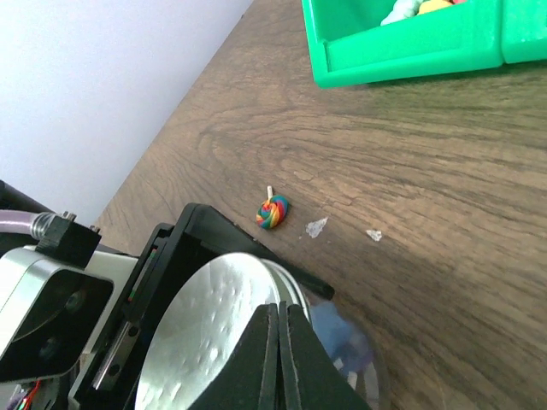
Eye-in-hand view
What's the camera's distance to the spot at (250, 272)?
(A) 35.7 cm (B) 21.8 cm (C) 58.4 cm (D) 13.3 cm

(D)

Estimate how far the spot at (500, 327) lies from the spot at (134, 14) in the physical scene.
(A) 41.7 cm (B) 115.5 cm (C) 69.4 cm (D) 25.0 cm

(C)

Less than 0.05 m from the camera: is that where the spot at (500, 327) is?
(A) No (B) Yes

(A)

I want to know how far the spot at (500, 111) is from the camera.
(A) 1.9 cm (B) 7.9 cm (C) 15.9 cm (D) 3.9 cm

(C)

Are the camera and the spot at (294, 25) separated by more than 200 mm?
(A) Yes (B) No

(A)

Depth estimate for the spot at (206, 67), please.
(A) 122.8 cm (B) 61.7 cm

(B)

